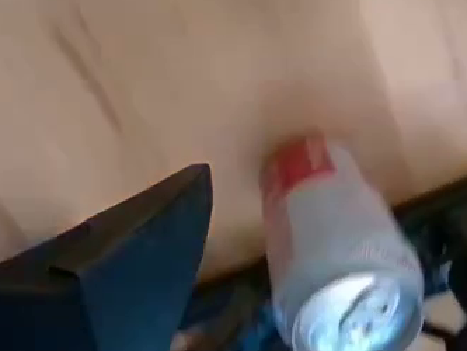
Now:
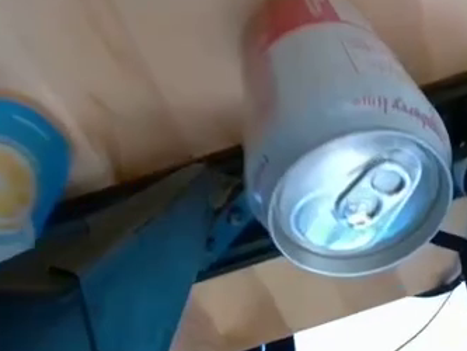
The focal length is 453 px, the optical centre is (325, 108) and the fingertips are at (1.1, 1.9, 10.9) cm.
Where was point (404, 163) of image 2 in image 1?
[387, 289]
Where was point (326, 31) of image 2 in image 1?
[325, 184]
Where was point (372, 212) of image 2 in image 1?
[366, 328]
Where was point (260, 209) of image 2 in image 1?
[283, 328]
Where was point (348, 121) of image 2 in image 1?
[343, 265]
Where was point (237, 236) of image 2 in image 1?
[262, 341]
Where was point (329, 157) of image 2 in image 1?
[331, 293]
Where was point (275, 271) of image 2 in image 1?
out of view
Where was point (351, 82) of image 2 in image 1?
[344, 232]
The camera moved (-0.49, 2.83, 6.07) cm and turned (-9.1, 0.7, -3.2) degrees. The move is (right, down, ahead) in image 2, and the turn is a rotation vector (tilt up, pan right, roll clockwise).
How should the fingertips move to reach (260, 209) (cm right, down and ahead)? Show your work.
Match in image 1: (283, 328)
Lens distortion: small
With the camera's turn undone = (283, 328) rotated by (9.1, -0.7, 3.2) degrees = (271, 242)
Shift in y = 242 − 209 = 33 px
Pixels from centre = 242 − 108 = 134 px
Depth = (focal length × move down − pixels from centre × move ahead) / shift = (453 × 2.83 − 134 × 6.07) / 33 = (1281.99 − 813.38) / 33 = 468.61 / 33 = 14.2 cm
Right of the camera = (x − centre x) × depth / focal length = (260 − 325) × 14.2 / 453 = -2.0 cm
Down from the camera = (y − centre y) × depth / focal length = (209 − 108) × 14.2 / 453 = 3.2 cm
From the fingertips = (right, down, depth) − fingertips = (-2.0, 3.2, 14.2) − (1.1, 1.9, 10.9) = (-3.1, 1.3, 3.3) cm
Is that point where the fingertips would close? no
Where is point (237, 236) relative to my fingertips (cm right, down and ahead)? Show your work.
Match in image 1: (262, 341)
Lens distortion: small, but the parallax is too slight for a reliable depth
Depth ≈ 27.5 cm
Right of the camera = (x − centre x) × depth / focal length = (237 − 325) × 27.5 / 453 = -5.3 cm
Down from the camera = (y − centre y) × depth / focal length = (236 − 108) × 27.5 / 453 = 7.8 cm
From the fingertips = (right, down, depth) − fingertips = (-5.3, 7.8, 27.5) − (1.1, 1.9, 10.9) = (-6.4, 5.9, 16.6) cm
Is that point where the fingertips would close? no
